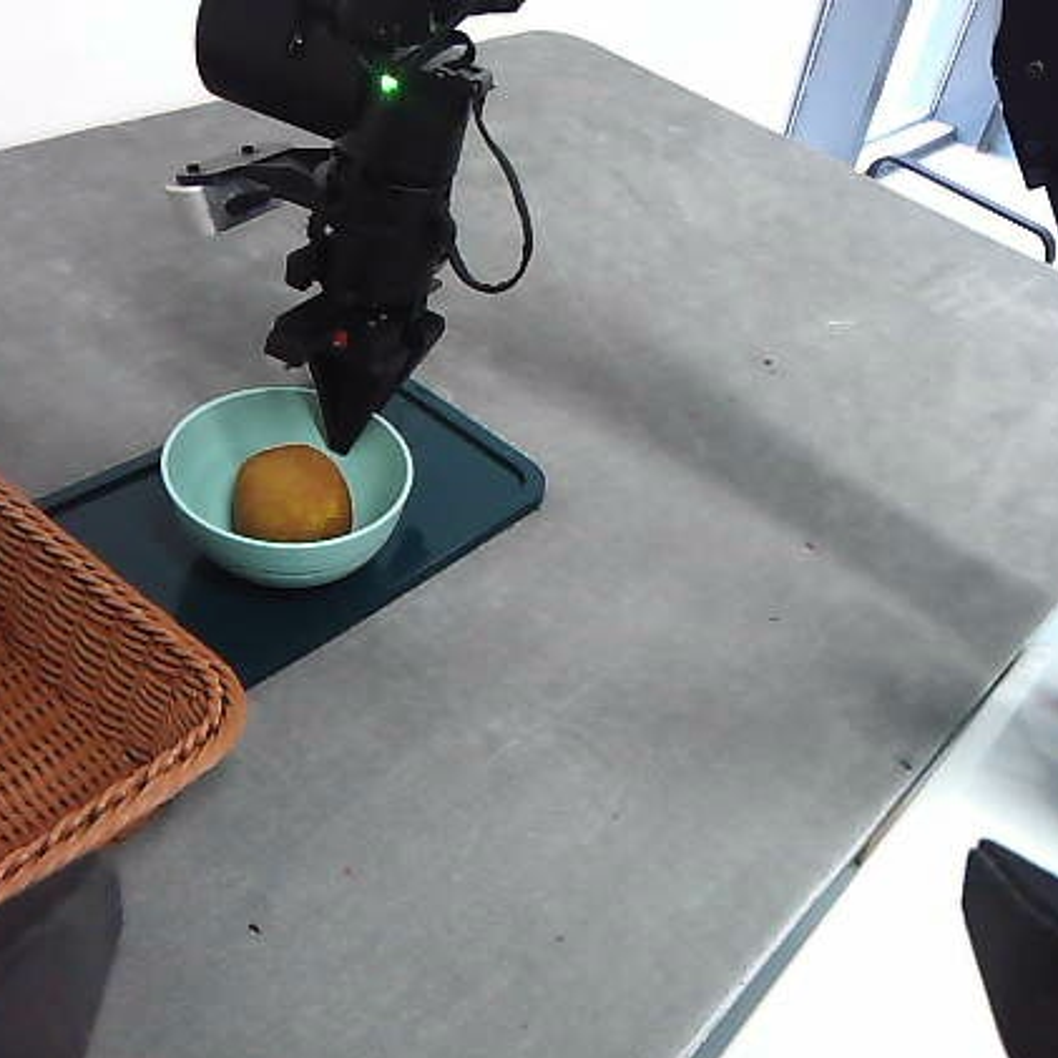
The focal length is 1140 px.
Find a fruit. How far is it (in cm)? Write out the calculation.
Location: (290, 496)
Edges: (234, 493), (350, 493)
Size in the image = 350 − 234 = 116 px
True size ≈ 5.7 cm
Depth = focal length × true size / size in the image = 1140 × 5.7 / 116 = 56.0 cm
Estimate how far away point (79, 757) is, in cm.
48.5
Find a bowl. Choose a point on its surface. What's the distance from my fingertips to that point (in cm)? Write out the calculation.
Where the fingertips would meet: at (556, 878), depth ≈ 12.3 cm
Bowl: at (204, 491), depth ≈ 59.3 cm
Forward = object depth − fingertip depth = 59.3 − 12.3 = 47.0 cm
Right of the fingertips ≈ -17.9 cm
Down from the fingertips ≈ -8.8 cm
Total distance = √(forward² + right² + down²) = √(47.0² + (-17.9)² + (-8.8)²) = 51.1 cm
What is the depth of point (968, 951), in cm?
50.1
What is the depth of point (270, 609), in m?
0.57
